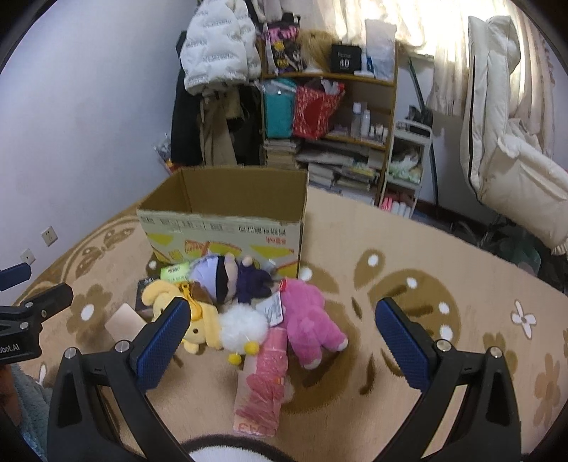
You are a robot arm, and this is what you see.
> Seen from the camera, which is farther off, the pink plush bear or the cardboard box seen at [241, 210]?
The cardboard box
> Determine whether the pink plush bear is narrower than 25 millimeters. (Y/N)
N
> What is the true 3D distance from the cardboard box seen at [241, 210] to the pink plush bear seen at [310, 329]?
271 millimeters
